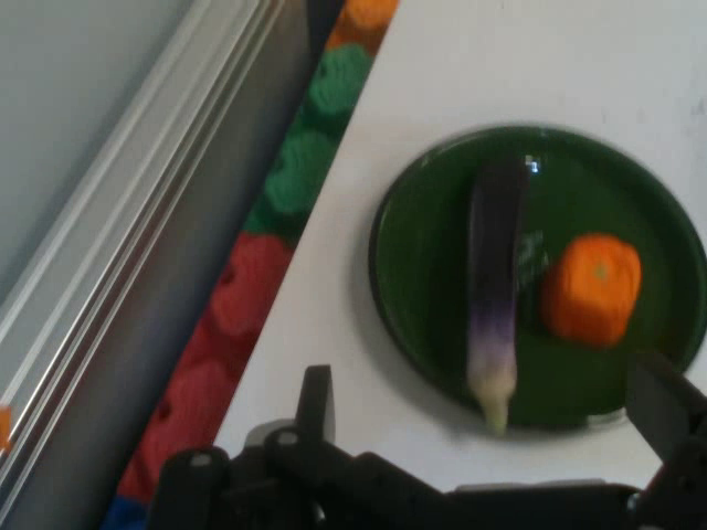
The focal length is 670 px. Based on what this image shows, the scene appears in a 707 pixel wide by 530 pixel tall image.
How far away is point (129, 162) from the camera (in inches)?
21.90

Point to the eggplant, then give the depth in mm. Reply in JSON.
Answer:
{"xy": [495, 292], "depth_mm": 419}

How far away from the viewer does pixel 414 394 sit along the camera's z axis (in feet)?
1.417

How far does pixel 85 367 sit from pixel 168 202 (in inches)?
6.21

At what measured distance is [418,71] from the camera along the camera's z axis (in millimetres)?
564

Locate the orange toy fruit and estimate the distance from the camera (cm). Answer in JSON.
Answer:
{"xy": [592, 287], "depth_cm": 42.2}

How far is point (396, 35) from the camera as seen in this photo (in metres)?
0.583

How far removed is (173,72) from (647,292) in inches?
17.19

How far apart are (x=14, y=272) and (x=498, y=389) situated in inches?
14.38

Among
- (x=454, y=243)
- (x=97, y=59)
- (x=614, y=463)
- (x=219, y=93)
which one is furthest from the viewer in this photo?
(x=219, y=93)

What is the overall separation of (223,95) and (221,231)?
205 mm

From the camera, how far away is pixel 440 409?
42.7 cm

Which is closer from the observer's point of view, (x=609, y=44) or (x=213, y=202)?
(x=609, y=44)

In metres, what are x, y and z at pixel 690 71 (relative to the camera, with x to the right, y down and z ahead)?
(0.281, -0.162, 0.563)

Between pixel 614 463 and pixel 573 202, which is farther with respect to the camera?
pixel 573 202

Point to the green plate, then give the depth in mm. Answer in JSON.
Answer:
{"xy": [419, 266], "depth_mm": 471}

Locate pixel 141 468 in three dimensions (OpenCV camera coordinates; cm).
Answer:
(-18.8, 18.2, 59.7)

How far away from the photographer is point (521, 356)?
440mm

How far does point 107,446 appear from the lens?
61.2 centimetres

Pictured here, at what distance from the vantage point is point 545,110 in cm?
54.3
